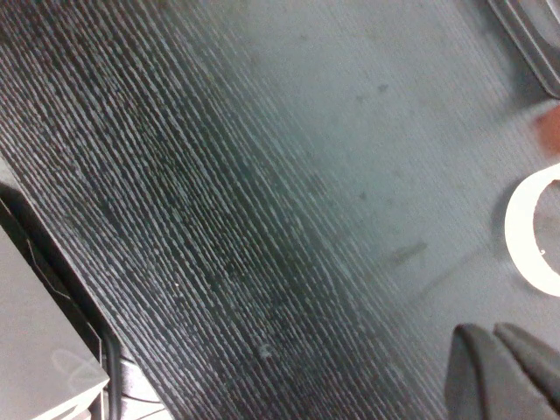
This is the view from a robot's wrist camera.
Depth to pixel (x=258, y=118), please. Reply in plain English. Its depth is about 342 mm.
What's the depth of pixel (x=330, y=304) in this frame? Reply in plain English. Somewhere near 344 mm.
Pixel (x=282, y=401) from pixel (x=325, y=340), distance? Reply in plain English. That's roughly 46 mm.
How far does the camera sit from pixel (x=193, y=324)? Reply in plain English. I'd estimate 318 mm.
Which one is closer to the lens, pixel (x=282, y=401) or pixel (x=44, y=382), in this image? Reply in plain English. Looks like pixel (x=282, y=401).
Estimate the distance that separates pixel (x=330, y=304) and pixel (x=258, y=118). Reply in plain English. It's about 129 mm.
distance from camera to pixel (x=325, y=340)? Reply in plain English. The depth is 341 mm.
